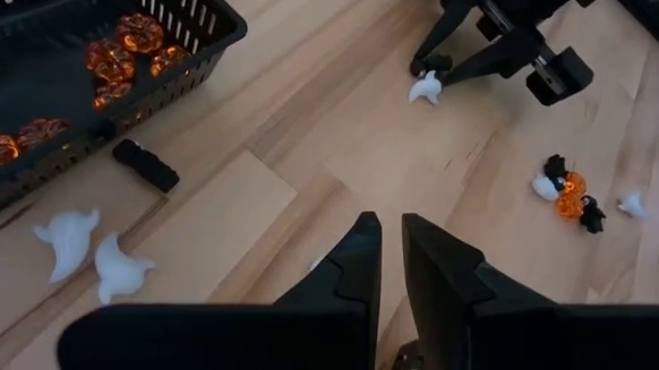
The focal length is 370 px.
Query: Operator question: is the white ghost at (x=66, y=233) to the gripper's left in this view? Write 1 for yes and 0 for no.
Result: 1
Query: Which way to the black basket at (x=66, y=0) from the tool tip, left or right?
Result: I'm going with left.
Query: how far ahead of the gripper tips is the orange rounded decoration at (x=139, y=31) along its axis
Roughly is fine.
Result: It's 127 millimetres.
Query: Looking down from my wrist, is the orange rounded decoration at (x=139, y=31) off to my left? Write 1 for yes and 0 for no.
Result: 1
Query: If we only count the gripper's forward direction, how far is the black basket at (x=66, y=0) from the fingertips? Roughly is fine.
Result: It's 130 millimetres.
